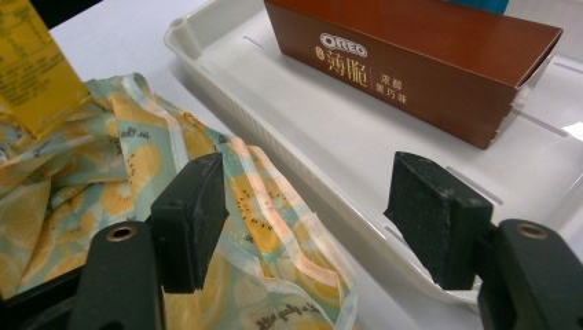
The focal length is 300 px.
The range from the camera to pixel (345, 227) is 17.7 centimetres.
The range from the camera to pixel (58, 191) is 23.0 centimetres.
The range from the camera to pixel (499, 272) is 6.5 centimetres.
